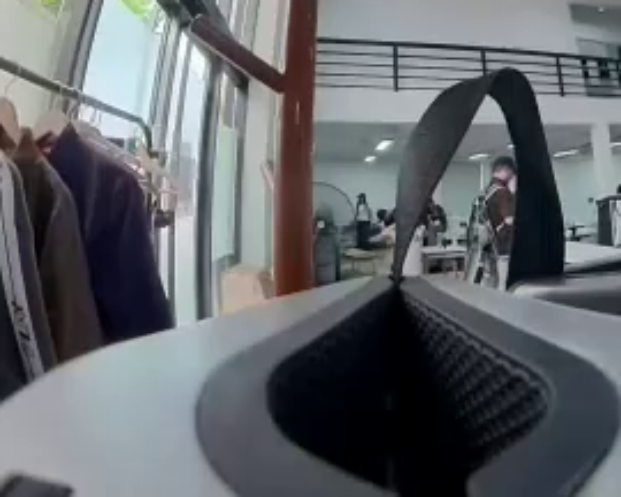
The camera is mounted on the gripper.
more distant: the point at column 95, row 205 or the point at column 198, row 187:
the point at column 198, row 187
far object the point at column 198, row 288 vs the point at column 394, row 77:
the point at column 394, row 77
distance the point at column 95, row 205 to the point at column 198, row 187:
2.07 metres
